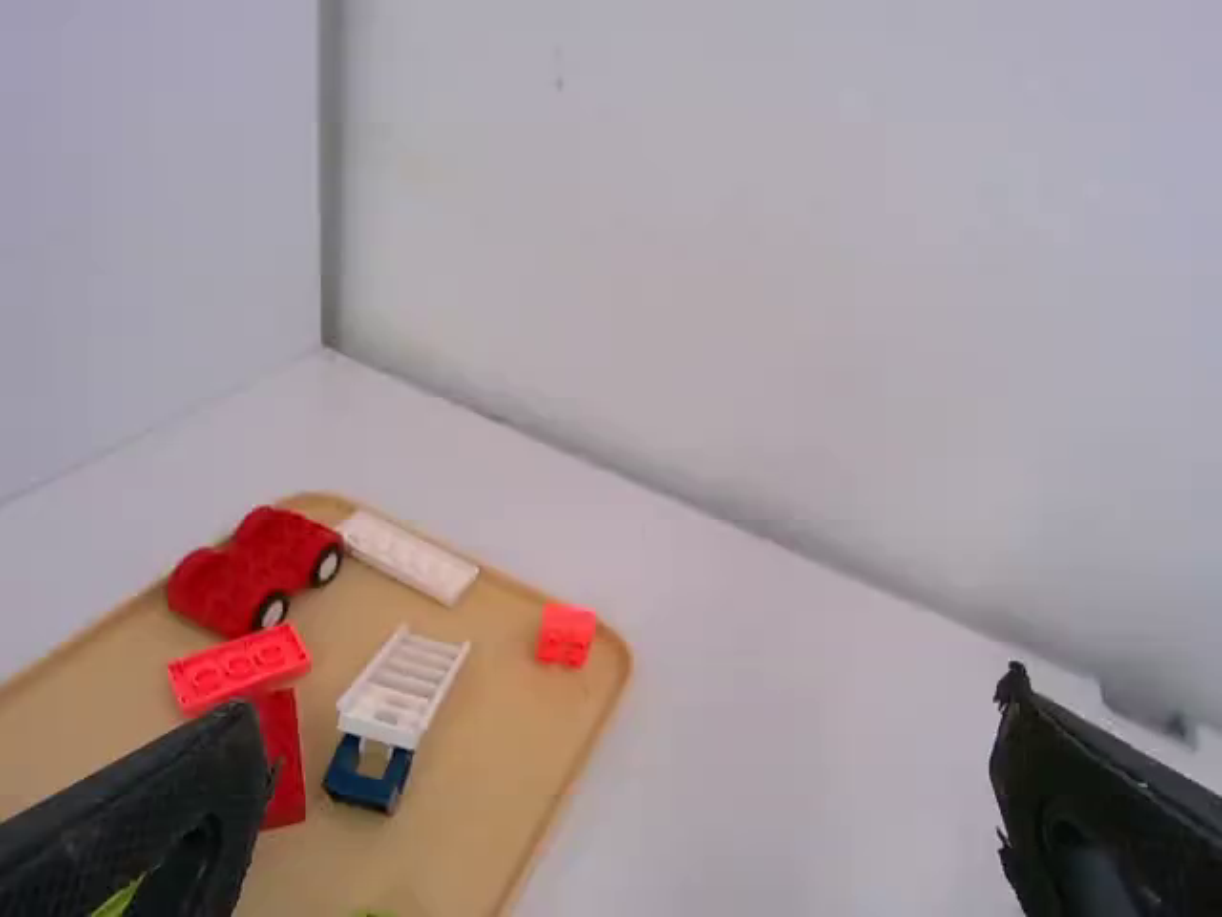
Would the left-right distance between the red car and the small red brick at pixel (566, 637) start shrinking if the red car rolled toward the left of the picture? no
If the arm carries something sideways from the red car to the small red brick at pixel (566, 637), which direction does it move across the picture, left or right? right
